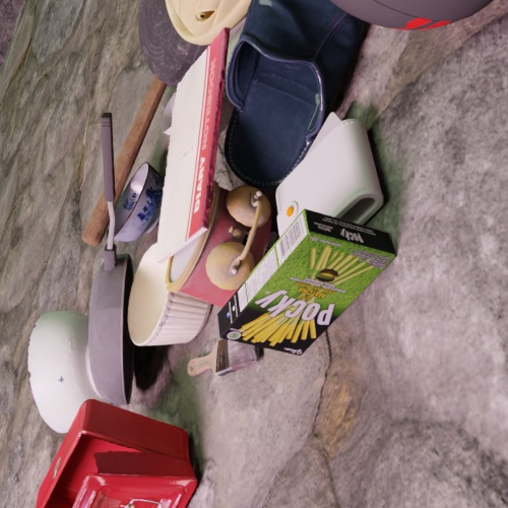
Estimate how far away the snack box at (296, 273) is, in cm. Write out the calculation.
Edge pixels: (222, 338), (388, 234)
Actual size ≈ 16.2 cm
Apparent size = √((388 - 222)² + (338 - 234)²) = 196 px
Focal length ≈ 930 px
Depth = focal length · actual size / apparent size = 930 · 16.2 / 196 = 76.9 cm
